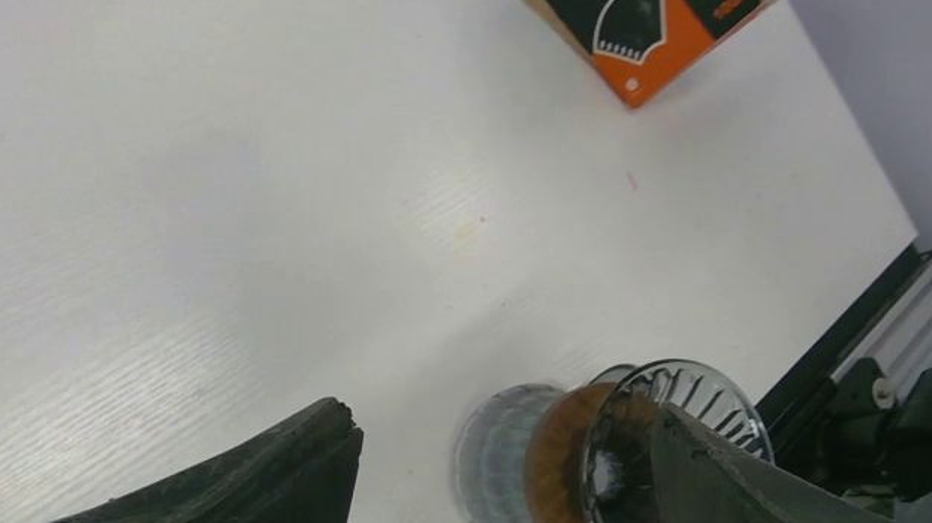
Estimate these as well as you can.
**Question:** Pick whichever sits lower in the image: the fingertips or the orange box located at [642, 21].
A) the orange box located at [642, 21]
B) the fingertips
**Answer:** B

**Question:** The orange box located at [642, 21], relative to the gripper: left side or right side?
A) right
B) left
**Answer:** A

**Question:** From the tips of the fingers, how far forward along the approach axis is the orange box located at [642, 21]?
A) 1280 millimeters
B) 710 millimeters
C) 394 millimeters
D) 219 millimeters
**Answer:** C

